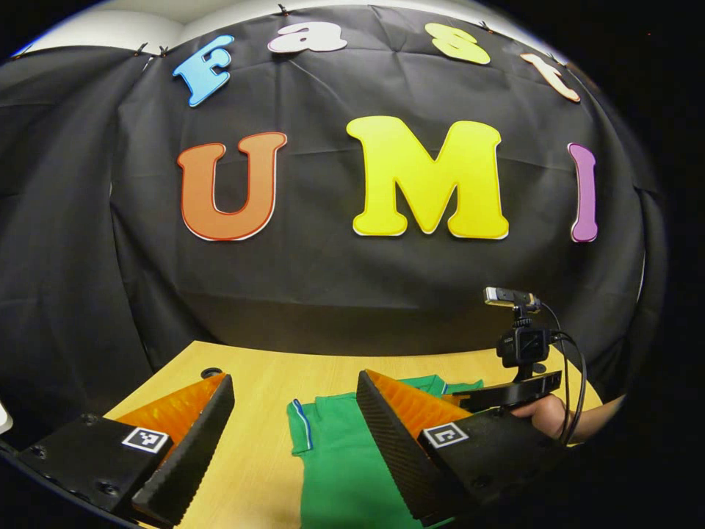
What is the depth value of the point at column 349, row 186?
roughly 43cm
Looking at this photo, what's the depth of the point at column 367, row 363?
roughly 49cm
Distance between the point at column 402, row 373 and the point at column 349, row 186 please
roughly 45cm
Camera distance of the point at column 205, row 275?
roughly 46cm
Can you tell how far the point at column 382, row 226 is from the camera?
roughly 44cm
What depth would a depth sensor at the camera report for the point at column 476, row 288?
roughly 46cm
